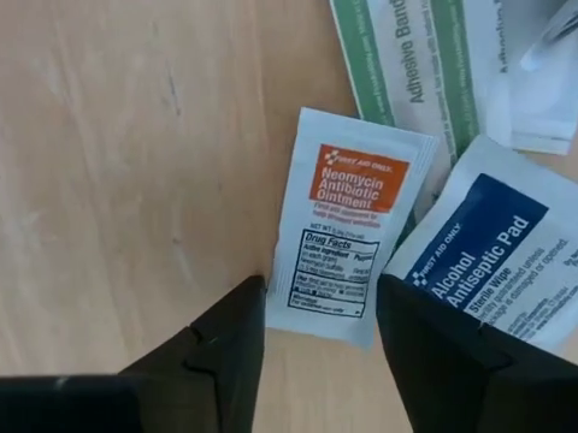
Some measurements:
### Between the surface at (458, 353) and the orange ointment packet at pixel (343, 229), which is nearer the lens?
surface at (458, 353)

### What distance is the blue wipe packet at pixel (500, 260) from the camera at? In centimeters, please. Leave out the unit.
10.6

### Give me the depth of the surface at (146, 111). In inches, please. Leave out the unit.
3.6

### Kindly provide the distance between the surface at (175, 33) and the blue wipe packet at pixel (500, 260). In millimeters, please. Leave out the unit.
100

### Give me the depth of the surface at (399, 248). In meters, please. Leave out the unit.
0.105

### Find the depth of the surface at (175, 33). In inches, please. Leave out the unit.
3.4

